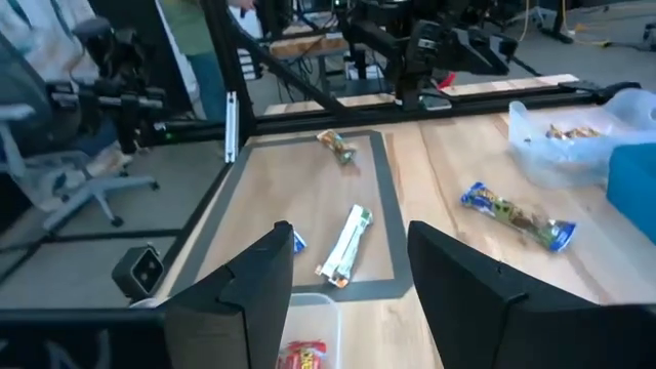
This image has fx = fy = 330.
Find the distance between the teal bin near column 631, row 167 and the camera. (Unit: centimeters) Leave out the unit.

38

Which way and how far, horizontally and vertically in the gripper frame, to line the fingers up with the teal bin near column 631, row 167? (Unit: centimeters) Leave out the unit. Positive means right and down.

[34, 6]

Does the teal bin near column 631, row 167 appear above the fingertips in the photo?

yes

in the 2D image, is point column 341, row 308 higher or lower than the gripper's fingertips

lower

